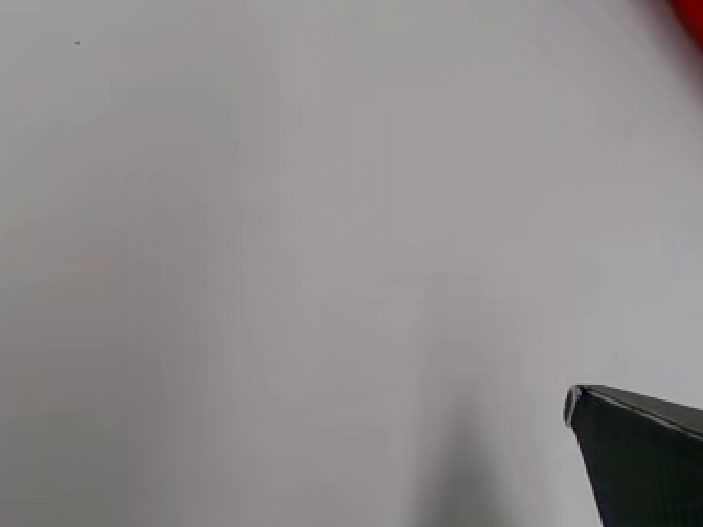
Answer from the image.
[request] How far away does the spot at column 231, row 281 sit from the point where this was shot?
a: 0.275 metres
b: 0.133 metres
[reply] b: 0.133 metres
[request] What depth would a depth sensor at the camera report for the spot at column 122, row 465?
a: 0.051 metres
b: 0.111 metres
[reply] b: 0.111 metres
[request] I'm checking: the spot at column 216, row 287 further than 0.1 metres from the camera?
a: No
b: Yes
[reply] b: Yes
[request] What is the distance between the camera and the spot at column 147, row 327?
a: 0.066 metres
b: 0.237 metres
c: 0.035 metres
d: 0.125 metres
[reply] d: 0.125 metres
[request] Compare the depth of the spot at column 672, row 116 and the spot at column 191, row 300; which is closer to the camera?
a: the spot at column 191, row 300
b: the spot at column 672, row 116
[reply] a: the spot at column 191, row 300
